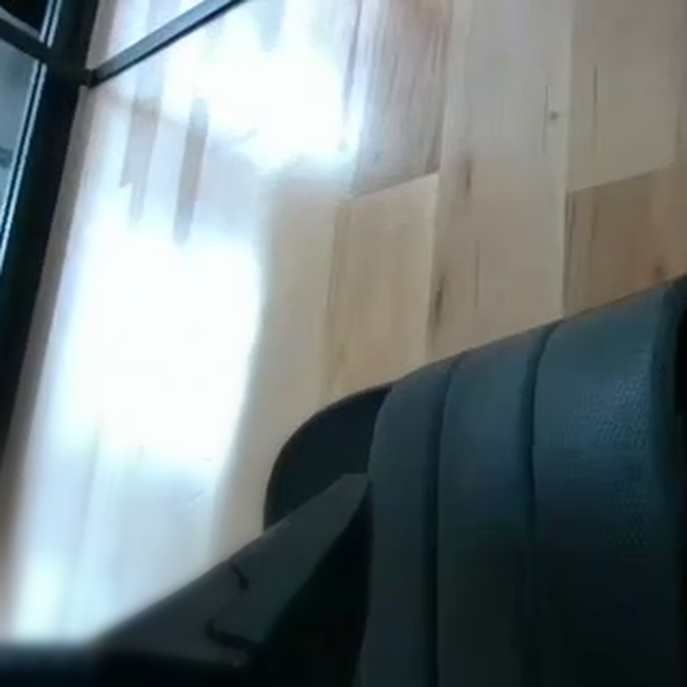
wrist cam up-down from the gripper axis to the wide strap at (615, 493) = Up by 1.2 cm.
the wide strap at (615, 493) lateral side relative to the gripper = Right.
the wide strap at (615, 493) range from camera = 9.1 cm.
